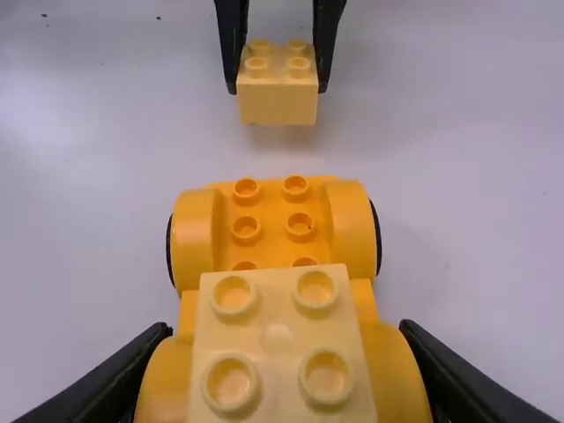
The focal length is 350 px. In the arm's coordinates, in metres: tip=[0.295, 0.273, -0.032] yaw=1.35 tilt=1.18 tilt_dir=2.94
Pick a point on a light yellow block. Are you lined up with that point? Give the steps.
Light yellow block: at (278, 339)
Going straight down, the gripper lands at: (285, 342)
Offset right in the picture ≈ 0.000 m
Offset up in the picture ≈ -0.010 m
Picture right, in the arm's axes = (cos(yaw), sin(yaw)) = (cos(1.35), sin(1.35)) = (0.219, 0.976)
Picture up, in the arm's axes = (-sin(yaw), cos(yaw)) = (-0.976, 0.219)
Move = offset right × picture right + offset up × picture up = 0.000 × (0.219, 0.976) + (-0.010) × (-0.976, 0.219) = (0.010, -0.002) m
New position = tip + move = (0.295, 0.273) + (0.010, -0.002) = (0.305, 0.271) m
Length of the move = √(0.010² + (-0.002)²) = 0.010 m
Lined up (within 0.02 m)? 0.010 < 0.02, so yes
